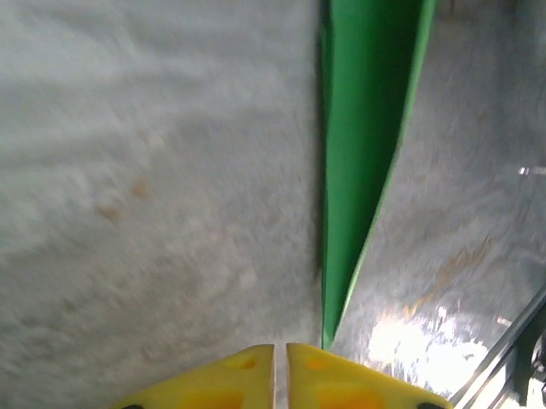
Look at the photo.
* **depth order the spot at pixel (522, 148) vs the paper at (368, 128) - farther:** the spot at pixel (522, 148)
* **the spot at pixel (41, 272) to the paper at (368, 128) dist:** 0.093 m
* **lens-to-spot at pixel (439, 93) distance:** 0.147 m
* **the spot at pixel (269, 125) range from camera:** 0.100 m
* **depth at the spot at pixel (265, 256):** 0.107 m
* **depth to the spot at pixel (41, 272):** 0.073 m
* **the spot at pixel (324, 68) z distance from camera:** 0.109 m
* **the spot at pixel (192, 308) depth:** 0.095 m
